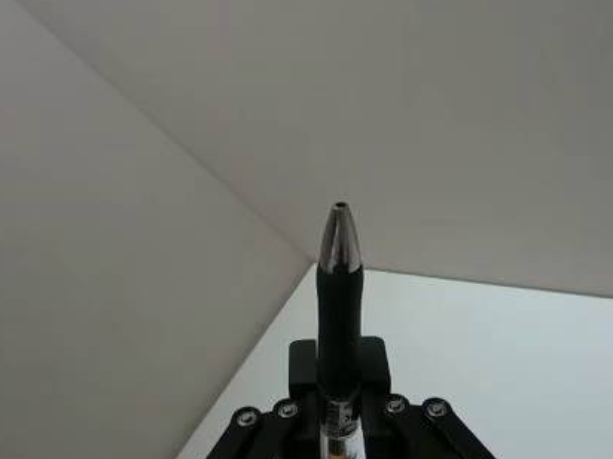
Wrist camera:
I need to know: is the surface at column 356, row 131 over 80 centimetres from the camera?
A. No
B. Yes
A. No
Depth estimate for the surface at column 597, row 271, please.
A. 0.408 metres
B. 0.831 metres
A. 0.408 metres
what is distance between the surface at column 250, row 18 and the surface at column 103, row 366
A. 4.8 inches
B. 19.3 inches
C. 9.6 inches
B. 19.3 inches
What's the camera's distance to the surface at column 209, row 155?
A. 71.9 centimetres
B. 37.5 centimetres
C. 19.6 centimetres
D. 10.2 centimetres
A. 71.9 centimetres
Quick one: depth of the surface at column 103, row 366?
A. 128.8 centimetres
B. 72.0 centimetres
B. 72.0 centimetres
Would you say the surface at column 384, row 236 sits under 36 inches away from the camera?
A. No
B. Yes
B. Yes
